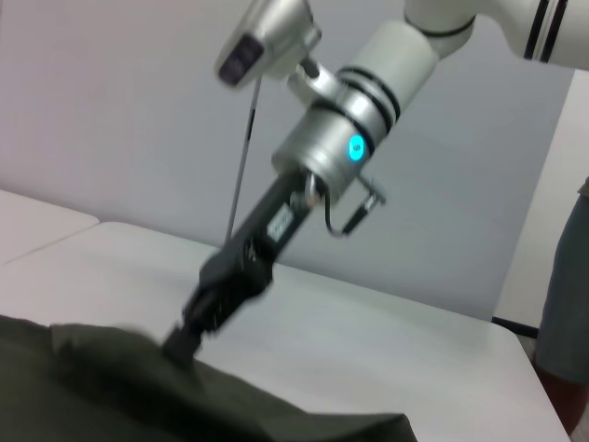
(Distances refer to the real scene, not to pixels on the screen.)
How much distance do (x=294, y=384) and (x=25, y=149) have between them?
1.877ft

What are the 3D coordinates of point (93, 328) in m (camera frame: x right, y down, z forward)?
(-0.162, 0.087, 0.459)

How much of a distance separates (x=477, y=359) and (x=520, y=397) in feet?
0.24

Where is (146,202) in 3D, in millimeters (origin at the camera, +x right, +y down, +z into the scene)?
(-213, -26, 818)

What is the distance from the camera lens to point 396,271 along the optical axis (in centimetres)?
78.0

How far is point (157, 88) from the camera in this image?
0.78 meters

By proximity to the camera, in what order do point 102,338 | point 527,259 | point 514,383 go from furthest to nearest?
point 527,259
point 514,383
point 102,338

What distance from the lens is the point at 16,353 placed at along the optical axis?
44.1 cm

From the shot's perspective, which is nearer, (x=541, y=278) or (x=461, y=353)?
(x=461, y=353)

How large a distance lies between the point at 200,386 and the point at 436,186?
0.44m

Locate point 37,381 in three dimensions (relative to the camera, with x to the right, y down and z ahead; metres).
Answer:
(-0.186, 0.117, 0.413)

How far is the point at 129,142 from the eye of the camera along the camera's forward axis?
0.80 m

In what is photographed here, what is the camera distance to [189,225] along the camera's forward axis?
814 mm

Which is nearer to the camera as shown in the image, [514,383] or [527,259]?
[514,383]

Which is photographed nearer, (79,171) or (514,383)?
(514,383)

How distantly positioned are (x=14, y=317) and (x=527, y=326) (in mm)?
2040

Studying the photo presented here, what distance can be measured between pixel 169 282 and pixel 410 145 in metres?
0.35

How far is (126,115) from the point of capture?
792 mm

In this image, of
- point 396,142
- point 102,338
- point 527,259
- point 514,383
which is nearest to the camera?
point 102,338

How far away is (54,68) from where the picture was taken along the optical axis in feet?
2.60

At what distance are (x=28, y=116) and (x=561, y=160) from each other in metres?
1.77

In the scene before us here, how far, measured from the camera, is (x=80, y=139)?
0.81 meters

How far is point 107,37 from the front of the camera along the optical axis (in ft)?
2.53
